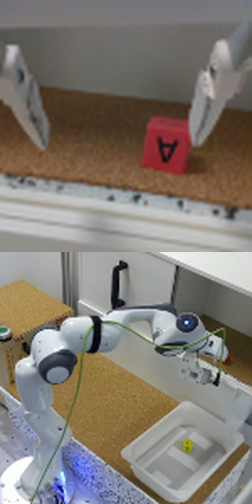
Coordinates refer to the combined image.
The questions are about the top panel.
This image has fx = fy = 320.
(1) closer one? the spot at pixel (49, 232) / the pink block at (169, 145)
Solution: the spot at pixel (49, 232)
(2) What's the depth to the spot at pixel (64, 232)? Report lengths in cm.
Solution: 19.5 centimetres
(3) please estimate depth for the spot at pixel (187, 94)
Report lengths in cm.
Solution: 53.2 centimetres
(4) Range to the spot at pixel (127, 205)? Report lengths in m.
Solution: 0.227 metres
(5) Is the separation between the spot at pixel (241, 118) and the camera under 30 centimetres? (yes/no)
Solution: no
